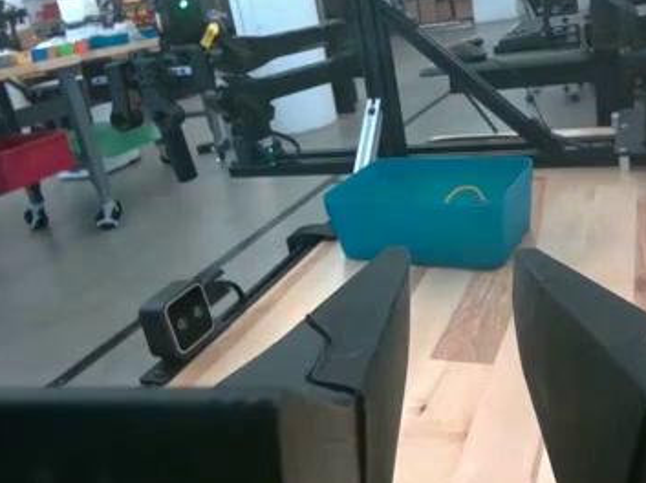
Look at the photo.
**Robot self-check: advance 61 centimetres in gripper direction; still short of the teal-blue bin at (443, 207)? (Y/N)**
N

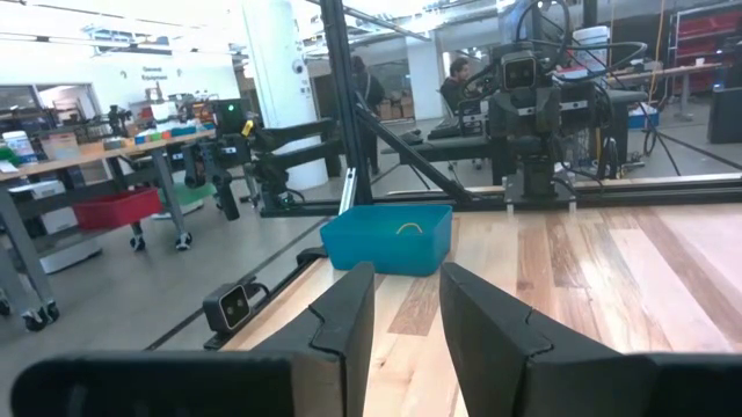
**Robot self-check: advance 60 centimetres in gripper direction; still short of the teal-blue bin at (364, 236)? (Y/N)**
N

